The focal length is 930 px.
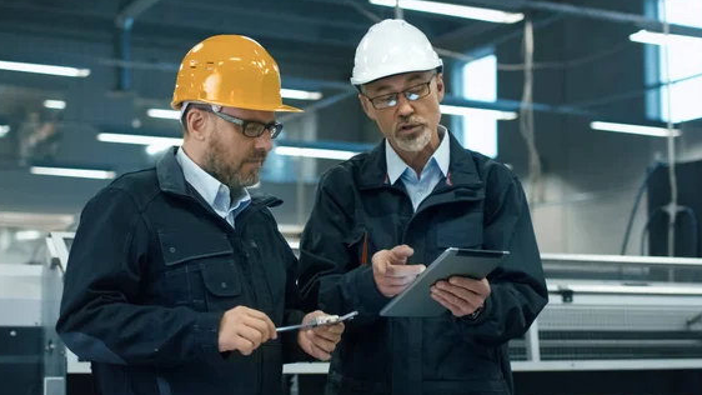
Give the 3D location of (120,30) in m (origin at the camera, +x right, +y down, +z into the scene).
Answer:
(-2.47, -1.79, 9.99)

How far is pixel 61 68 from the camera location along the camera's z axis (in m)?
9.81

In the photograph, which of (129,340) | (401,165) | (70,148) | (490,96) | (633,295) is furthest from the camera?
(490,96)

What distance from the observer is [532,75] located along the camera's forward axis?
11952mm

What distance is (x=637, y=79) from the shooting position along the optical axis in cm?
1065

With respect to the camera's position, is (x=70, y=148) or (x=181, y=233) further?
(x=70, y=148)

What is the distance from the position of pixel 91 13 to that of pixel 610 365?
318 inches

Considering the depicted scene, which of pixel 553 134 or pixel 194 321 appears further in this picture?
pixel 553 134

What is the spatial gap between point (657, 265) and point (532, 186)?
285 inches

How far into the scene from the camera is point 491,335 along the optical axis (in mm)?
1854

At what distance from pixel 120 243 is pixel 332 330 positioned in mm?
438

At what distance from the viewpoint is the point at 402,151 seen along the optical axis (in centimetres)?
211

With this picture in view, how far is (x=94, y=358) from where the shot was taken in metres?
1.55

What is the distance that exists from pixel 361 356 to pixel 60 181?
7.79m

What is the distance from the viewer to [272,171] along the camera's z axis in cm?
950

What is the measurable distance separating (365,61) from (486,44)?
972 centimetres

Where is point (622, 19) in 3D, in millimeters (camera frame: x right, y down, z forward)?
(2758, -1807, 9476)

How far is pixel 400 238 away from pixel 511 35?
980 cm

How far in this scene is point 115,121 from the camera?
10.1 meters

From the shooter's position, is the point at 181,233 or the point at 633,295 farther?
the point at 633,295

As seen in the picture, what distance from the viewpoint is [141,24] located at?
1029cm

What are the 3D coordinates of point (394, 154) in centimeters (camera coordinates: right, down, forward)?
(10, -10, 212)

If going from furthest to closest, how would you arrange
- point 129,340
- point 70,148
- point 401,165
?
point 70,148 → point 401,165 → point 129,340
